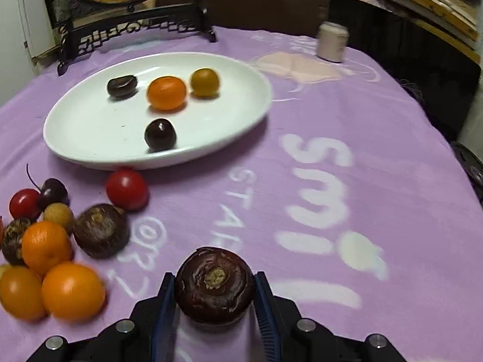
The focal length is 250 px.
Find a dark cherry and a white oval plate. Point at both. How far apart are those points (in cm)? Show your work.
Dark cherry: pixel (160, 134), depth ≈ 18.4 cm
White oval plate: pixel (92, 132), depth ≈ 23.5 cm
Offset in the image plane ≈ 9.6 cm
Depth offset = 23.5 − 18.4 = 5.1 cm
Total distance = √(offset in the image plane² + depth offset²) = √(9.6² + 5.1²) = 10.9 cm
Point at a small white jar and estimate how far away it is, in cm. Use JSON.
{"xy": [332, 42], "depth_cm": 37.8}
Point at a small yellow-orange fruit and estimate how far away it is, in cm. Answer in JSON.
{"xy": [204, 82], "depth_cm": 24.6}
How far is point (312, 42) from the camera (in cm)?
50.1
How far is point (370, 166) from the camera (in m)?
0.206
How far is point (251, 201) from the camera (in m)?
0.184
